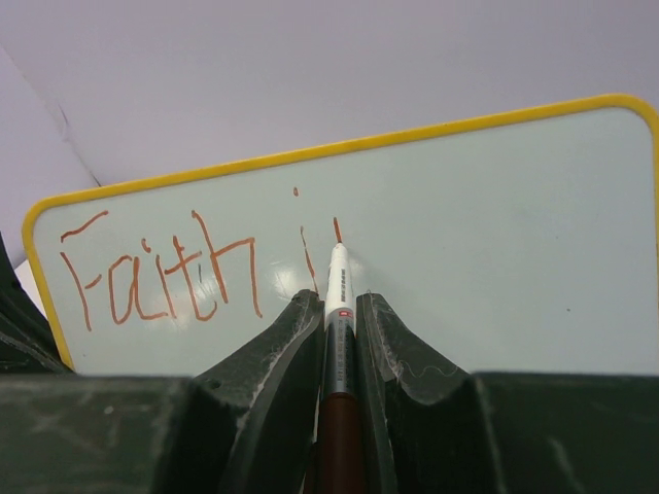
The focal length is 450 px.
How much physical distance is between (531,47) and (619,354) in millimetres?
355

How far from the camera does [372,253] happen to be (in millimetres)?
234

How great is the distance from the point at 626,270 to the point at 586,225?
3.0cm

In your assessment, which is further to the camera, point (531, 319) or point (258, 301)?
point (258, 301)

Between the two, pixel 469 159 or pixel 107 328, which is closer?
pixel 469 159

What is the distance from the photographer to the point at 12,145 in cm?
76.7

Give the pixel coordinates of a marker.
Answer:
[338, 283]

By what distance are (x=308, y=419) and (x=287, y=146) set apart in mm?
607

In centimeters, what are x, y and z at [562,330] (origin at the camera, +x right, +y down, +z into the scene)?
(12.0, 4.3, 22.3)

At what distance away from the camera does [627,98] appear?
0.20 m

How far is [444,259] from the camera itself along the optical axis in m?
0.23

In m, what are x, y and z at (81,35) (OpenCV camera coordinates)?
(-0.365, -0.313, 0.670)

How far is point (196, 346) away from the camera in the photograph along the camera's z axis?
0.27 meters

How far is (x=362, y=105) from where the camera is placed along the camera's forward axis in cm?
57.3

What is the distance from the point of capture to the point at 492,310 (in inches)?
8.96

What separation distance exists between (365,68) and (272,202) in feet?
1.19

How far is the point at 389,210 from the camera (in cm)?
22.9

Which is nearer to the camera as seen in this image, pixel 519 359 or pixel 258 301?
pixel 519 359
